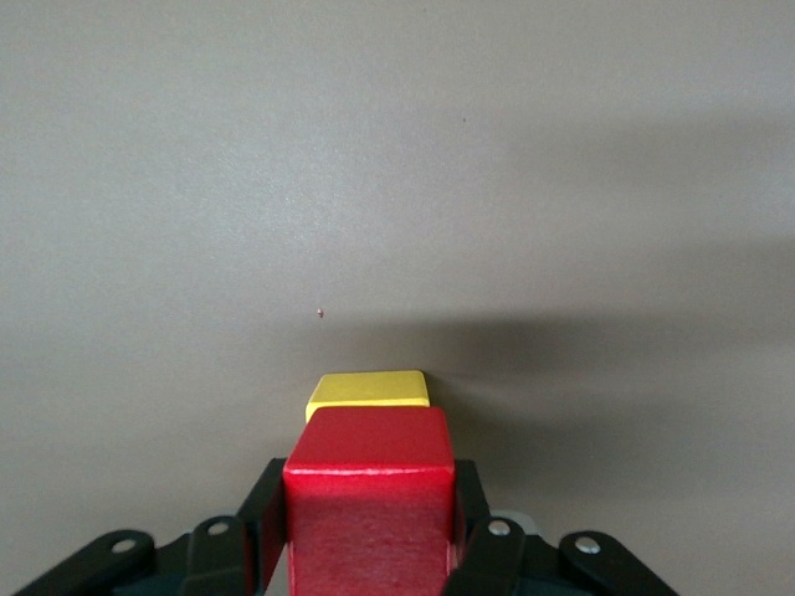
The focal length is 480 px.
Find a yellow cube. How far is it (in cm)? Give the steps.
Location: (393, 388)
Endpoints: (311, 398), (425, 384)
Size in pixels = sqrt((425 - 311)**2 + (398 - 384)**2) = 115 px
Real size ~ 5.1 cm
Distance from the camera = focal length * real size / size in pixels = 480 * 5.1 / 115 = 21.3 cm
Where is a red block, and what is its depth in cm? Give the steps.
Location: (368, 471)
Endpoints: (287, 501), (454, 501)
Size in pixels = 454 - 287 = 167 px
Real size ~ 4.7 cm
Distance from the camera = focal length * real size / size in pixels = 480 * 4.7 / 167 = 13.5 cm
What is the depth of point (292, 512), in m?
0.136
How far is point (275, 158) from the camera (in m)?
0.228
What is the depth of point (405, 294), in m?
0.235
